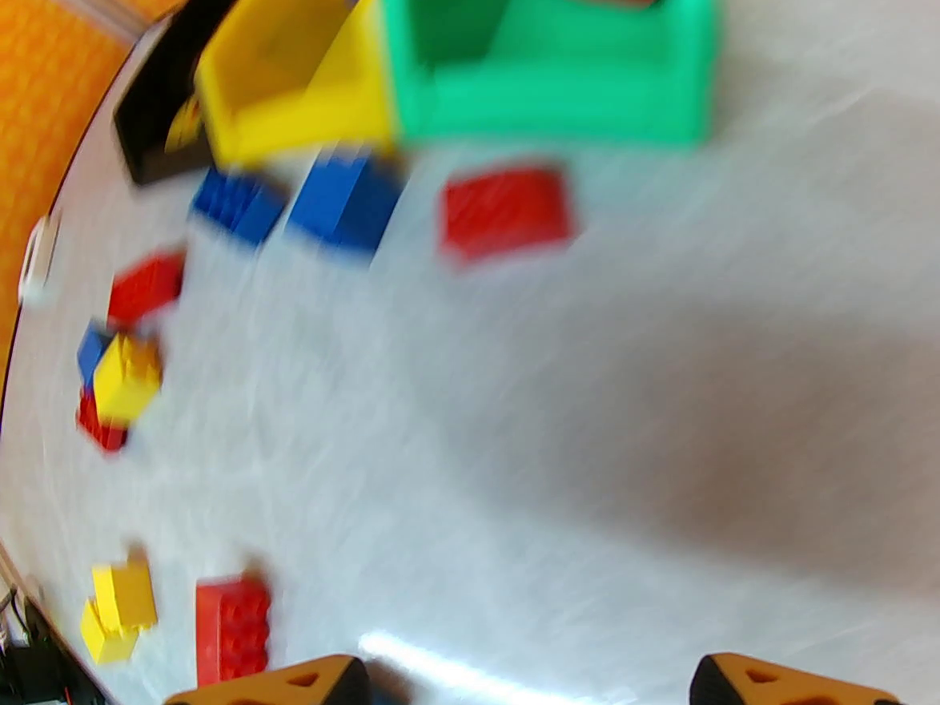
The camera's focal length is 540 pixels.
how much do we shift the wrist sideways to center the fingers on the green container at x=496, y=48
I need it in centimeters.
1.2cm left
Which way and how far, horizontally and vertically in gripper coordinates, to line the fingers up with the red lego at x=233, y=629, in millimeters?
128mm left; 97mm down
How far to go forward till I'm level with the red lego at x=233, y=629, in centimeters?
~7.2cm
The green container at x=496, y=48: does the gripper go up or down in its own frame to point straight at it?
up
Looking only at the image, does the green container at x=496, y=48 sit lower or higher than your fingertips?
higher
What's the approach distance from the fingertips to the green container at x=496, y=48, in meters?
~0.217m
